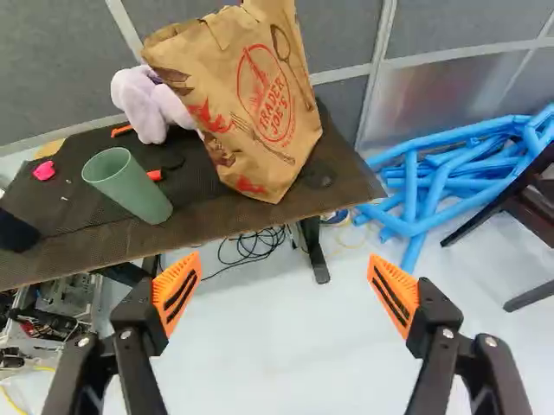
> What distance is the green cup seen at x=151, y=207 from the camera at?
Approximately 17.8 inches.
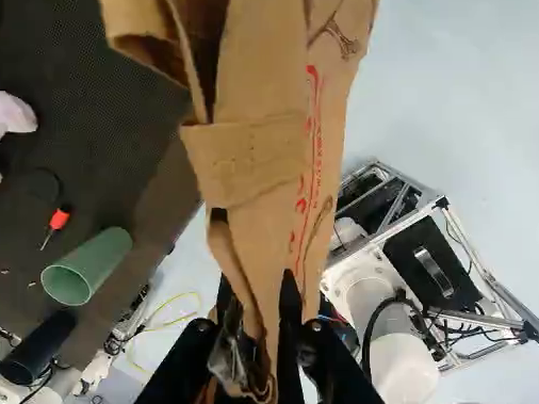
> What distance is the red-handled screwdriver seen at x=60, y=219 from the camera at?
Approximately 22.3 inches.
